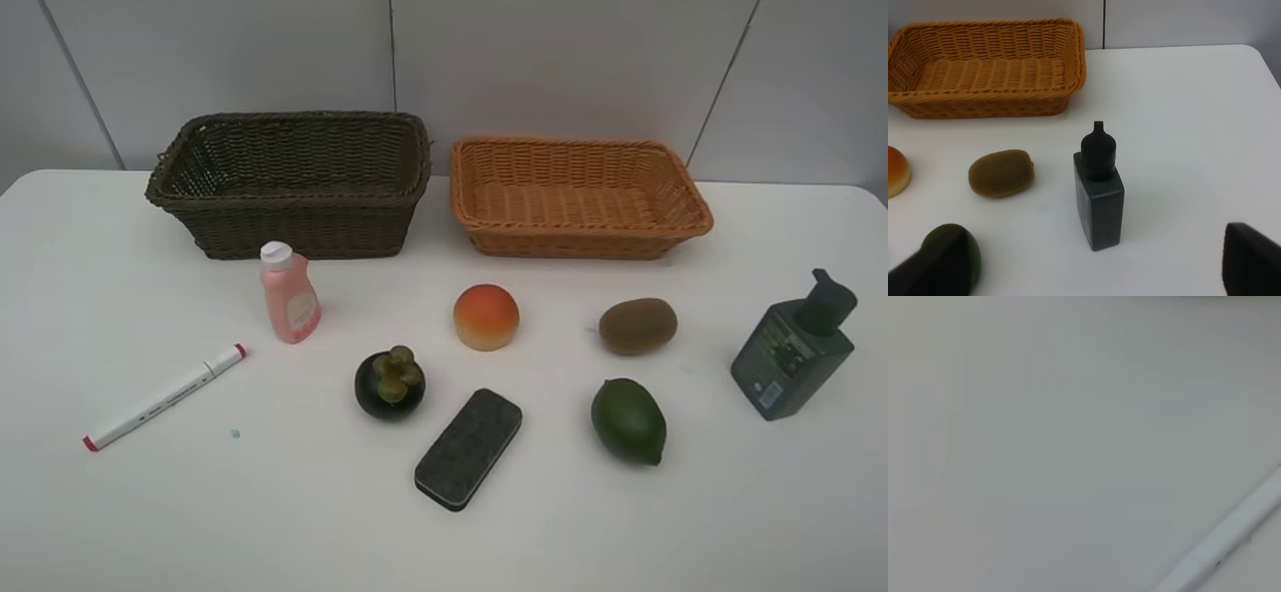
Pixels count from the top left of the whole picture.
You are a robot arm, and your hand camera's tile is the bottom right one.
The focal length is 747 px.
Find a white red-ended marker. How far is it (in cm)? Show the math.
Location: (1240, 525)
Edges: (1226, 513), (1247, 536)
Apparent span = √((1247 − 1226)² + (536 − 513)²) = 31 px
Physical span ≈ 1.6 cm
Depth = focal length × physical span ÷ apparent span = 747 × 1.6 ÷ 31 = 38.6 cm
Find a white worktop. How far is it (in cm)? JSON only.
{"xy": [946, 398], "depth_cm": 46.2}
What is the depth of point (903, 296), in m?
0.523
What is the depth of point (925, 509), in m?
0.411
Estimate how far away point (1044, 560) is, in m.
0.388
